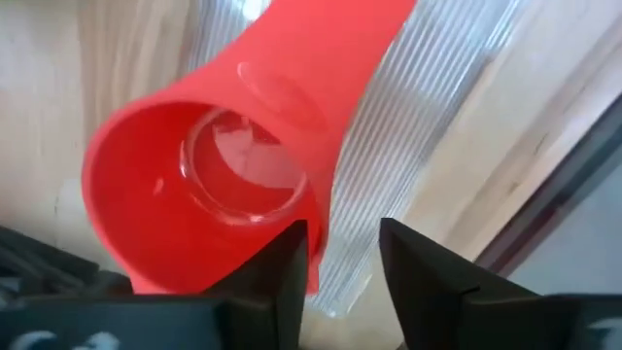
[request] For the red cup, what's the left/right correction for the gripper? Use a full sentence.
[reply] The lateral shift required before the jaws line up with the red cup is 5.9 centimetres to the left.
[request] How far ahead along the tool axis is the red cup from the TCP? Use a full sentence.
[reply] The fingertips would draw level with the red cup after a forward move of 4.6 centimetres.
